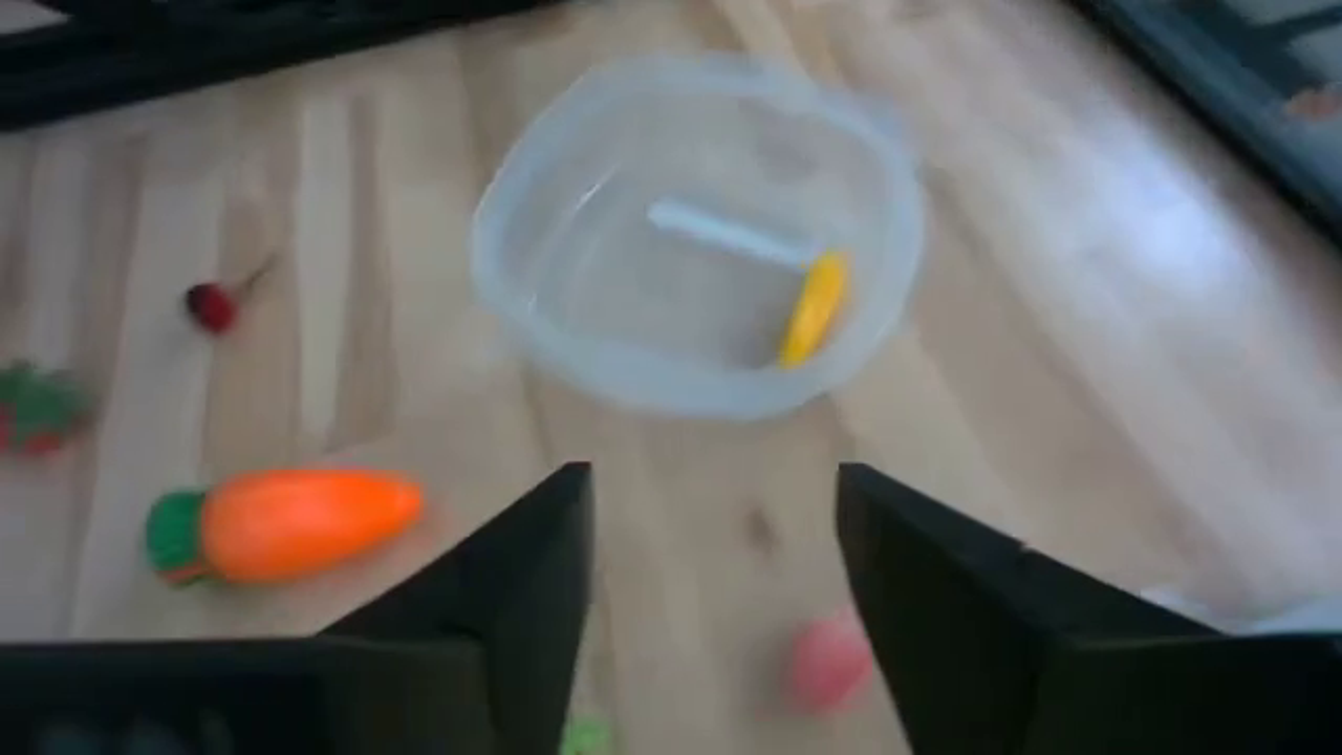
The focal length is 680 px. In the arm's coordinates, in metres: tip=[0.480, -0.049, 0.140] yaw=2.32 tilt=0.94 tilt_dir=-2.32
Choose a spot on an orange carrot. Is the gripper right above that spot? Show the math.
Orange carrot: pixel (284, 523)
Spot straight below the gripper: (743, 660)
Offset right in the image ≈ -0.154 m
Offset up in the image ≈ 0.039 m
Image right, in the arm's axes = (cos(yaw), sin(yaw)) = (cos(2.32), sin(2.32)) = (-0.681, 0.732)
Image up, in the arm's axes = (-sin(yaw), cos(yaw)) = (-0.732, -0.681)
Move = offset right * image right + offset up * image up = -0.154 * (-0.681, 0.732) + 0.039 * (-0.732, -0.681) = (0.076, -0.139) m
Goal = tip + move = (0.480, -0.049) + (0.076, -0.139) = (0.556, -0.188) m
Distance to move = sqrt(0.076^2 + (-0.139)^2) = 0.158 m
Lined up (within 0.02 m)? 0.158 >= 0.02, so no
